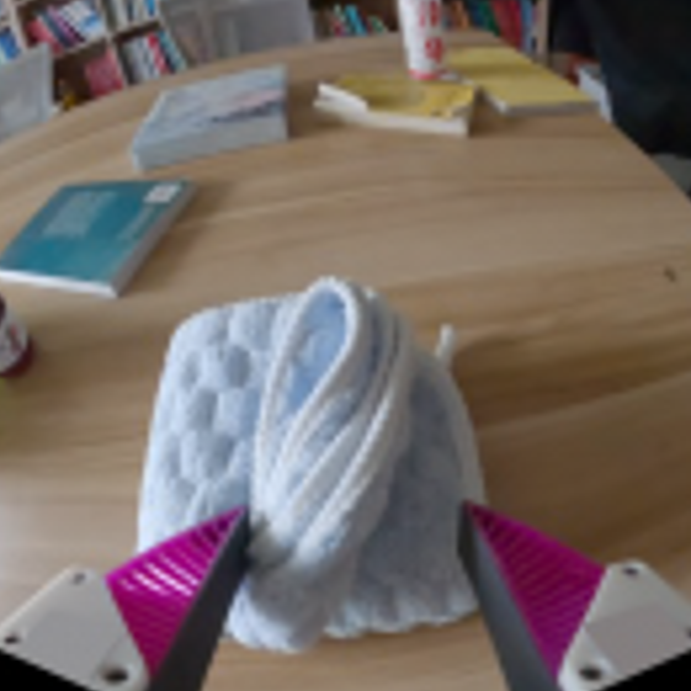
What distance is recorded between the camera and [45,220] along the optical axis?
0.50 meters

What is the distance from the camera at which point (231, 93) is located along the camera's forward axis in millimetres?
590

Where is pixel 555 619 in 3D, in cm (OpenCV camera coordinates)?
(4.7, 6.1, 8.2)

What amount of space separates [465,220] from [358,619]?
35.3 centimetres

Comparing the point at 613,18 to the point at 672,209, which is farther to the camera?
the point at 613,18

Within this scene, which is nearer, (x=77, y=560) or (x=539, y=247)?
(x=77, y=560)

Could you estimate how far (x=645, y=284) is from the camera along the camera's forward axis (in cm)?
35.0

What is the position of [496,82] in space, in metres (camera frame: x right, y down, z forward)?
(0.228, -0.394, 0.592)

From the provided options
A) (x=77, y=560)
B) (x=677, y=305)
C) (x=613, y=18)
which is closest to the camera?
(x=77, y=560)

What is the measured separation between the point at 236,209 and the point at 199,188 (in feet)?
0.26

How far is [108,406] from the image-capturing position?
33.4 centimetres

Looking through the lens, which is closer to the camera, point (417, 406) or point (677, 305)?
point (417, 406)

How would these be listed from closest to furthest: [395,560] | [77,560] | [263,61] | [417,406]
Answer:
1. [395,560]
2. [417,406]
3. [77,560]
4. [263,61]

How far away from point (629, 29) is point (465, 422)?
177.3 cm

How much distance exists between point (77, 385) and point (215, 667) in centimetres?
25.6

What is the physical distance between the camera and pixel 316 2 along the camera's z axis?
1514 mm

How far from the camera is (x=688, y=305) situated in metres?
0.33

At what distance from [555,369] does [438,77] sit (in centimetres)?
50.0

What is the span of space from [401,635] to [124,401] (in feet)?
0.86

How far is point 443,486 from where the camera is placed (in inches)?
8.34

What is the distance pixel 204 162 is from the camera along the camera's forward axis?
21.57 inches

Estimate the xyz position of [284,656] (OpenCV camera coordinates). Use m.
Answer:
(-0.034, 0.175, 0.217)

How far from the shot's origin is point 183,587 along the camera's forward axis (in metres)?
0.10
